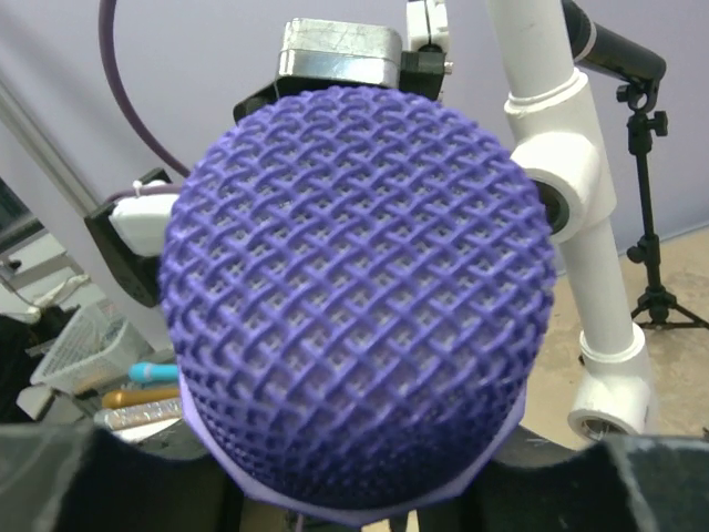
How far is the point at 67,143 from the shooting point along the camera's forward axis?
2.385ft

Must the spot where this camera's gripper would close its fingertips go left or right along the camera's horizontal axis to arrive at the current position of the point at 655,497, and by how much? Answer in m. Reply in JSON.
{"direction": "right", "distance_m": 0.020}

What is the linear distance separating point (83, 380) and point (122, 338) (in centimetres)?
16.8

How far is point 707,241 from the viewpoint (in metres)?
0.72

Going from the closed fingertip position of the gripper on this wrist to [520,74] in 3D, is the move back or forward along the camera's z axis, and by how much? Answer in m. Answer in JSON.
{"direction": "forward", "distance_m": 0.045}

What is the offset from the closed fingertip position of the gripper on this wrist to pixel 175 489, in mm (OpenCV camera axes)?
(-11, -13, -116)

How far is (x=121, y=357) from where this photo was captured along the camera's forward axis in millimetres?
1186

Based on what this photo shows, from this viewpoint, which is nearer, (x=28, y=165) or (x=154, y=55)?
(x=154, y=55)

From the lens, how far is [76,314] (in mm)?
1438

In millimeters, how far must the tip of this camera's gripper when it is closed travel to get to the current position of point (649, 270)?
559

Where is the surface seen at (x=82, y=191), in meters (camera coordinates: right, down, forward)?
(-0.427, -0.117, 0.755)

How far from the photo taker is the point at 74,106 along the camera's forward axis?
698mm

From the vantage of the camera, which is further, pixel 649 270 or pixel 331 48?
pixel 649 270

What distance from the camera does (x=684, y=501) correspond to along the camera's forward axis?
0.101 ft

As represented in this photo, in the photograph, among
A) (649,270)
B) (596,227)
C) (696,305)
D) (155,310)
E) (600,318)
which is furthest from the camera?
(155,310)

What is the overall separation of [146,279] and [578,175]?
42.2 centimetres

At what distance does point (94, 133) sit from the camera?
2.355 feet

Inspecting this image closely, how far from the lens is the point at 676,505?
0.100 feet

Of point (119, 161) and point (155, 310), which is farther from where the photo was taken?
point (155, 310)

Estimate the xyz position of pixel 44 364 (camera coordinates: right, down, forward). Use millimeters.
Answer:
(-816, 258, 1259)

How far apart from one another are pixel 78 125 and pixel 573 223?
74.6cm

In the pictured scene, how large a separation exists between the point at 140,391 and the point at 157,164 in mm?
499

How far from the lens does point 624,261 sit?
2.510 ft

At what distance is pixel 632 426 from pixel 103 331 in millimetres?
1453

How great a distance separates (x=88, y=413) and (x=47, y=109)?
32.79 inches

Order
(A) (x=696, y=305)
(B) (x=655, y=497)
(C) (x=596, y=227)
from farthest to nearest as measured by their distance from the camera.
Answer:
(A) (x=696, y=305) > (C) (x=596, y=227) > (B) (x=655, y=497)

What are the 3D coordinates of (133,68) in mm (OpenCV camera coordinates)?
(-305, -272, 664)
